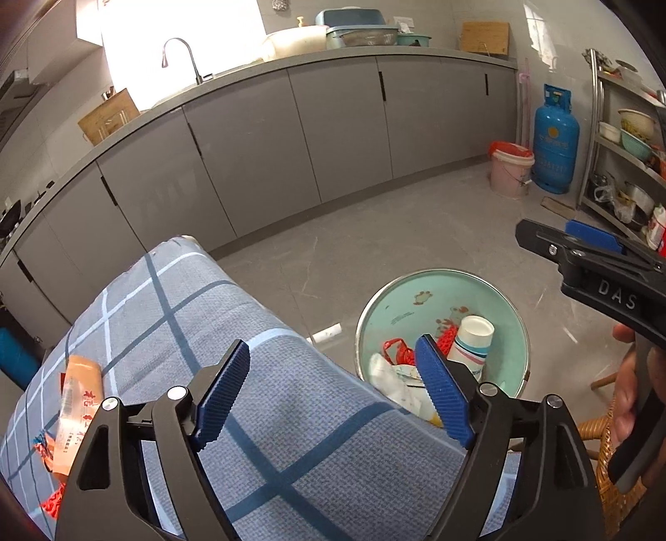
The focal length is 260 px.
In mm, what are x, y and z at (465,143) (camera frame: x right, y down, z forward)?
(824, -785, 1261)

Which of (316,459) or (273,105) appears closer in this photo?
(316,459)

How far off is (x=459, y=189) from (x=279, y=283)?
1057mm

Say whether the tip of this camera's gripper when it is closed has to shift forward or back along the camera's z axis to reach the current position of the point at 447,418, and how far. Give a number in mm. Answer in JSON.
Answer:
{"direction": "back", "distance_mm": 57}

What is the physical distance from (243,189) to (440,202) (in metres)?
0.924

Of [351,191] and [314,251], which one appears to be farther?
[351,191]

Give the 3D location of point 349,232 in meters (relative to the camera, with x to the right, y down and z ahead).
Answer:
(0.087, -0.176, 1.115)

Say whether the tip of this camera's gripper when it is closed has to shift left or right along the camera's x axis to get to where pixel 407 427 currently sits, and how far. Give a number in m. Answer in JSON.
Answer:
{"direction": "right", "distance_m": 0.050}

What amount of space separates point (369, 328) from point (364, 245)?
0.749 meters

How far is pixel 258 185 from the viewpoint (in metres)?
1.014

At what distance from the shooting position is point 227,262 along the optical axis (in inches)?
44.89

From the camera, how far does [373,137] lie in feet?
3.491

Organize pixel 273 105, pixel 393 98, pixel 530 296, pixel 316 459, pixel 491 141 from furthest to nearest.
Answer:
pixel 491 141, pixel 393 98, pixel 273 105, pixel 530 296, pixel 316 459

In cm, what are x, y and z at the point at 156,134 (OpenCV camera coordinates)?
(-65.4, -52.4, 70.1)

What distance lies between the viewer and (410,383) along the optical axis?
1.084ft

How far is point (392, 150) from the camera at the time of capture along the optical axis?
1.140 metres

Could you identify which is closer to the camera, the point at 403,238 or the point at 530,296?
the point at 530,296

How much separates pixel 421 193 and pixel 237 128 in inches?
37.06

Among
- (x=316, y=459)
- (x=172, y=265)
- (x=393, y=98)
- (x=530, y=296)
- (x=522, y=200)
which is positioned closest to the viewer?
(x=316, y=459)

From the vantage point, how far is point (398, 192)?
1.291 m

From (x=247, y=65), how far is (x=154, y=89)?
1.831ft

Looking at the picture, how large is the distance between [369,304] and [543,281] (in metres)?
0.838

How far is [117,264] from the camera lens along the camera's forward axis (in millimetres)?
908

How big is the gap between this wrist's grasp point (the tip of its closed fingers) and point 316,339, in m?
0.661

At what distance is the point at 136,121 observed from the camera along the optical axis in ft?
2.051

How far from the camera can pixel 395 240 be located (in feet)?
3.350

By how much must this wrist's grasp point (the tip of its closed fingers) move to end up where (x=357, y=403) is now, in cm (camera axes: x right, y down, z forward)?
(1.8, 5.0, 2.2)
